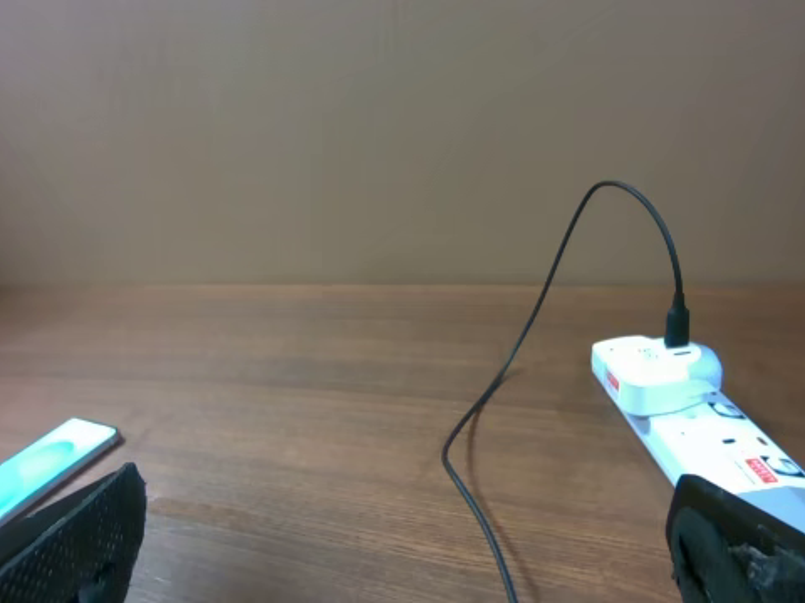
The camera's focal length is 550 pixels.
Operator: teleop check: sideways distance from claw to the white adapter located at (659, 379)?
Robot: My estimate is 0.158 m to the right.
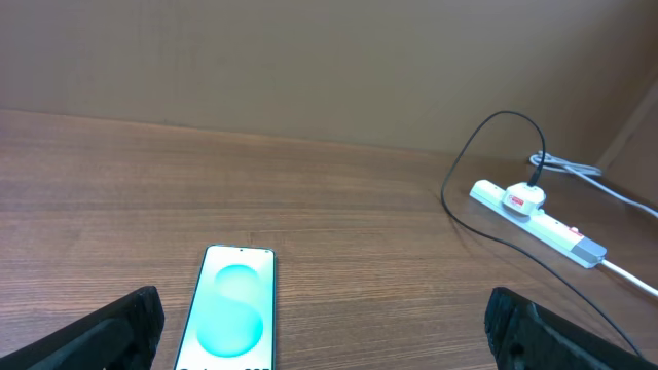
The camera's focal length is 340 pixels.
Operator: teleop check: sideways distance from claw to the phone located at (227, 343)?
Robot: My estimate is 0.076 m to the left.
